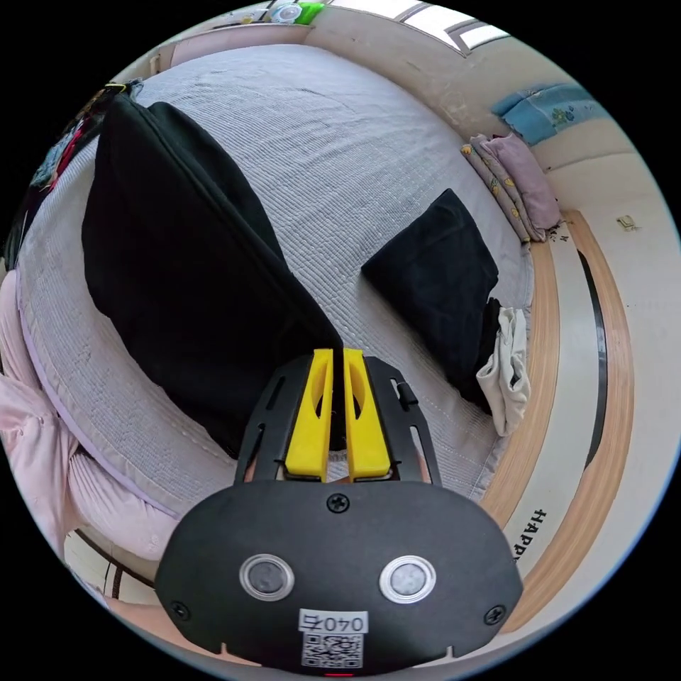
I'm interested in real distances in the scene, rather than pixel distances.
- dist the spot at pixel (387,216) to the spot at pixel (387,261)? No need to be exact.
- 19 centimetres
- Say the depth of the spot at pixel (381,328). No need to be exact.
- 40 centimetres
- How far away does the spot at pixel (342,250) sit from the point where this was shot? No need to be exact.
- 37 centimetres
- How far back from the lens is the spot at pixel (411,330)? No need to be exact.
- 43 centimetres
